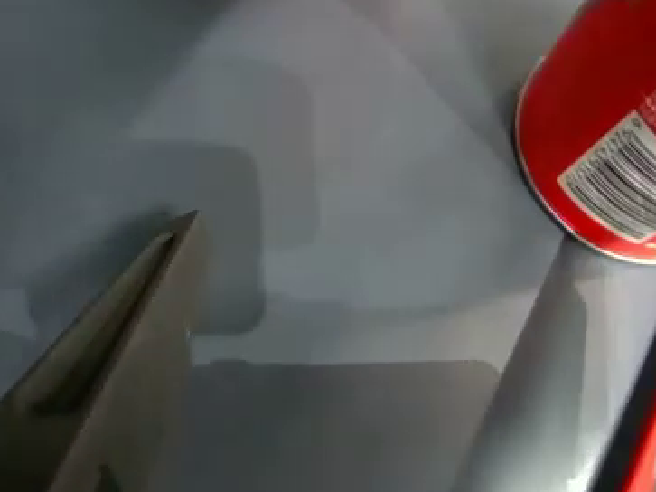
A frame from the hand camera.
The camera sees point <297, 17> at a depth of 16.1 cm.
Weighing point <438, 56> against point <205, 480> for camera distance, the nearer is point <205, 480>.
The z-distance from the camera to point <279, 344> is 13.7 cm.
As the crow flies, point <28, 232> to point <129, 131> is 3.3 cm.
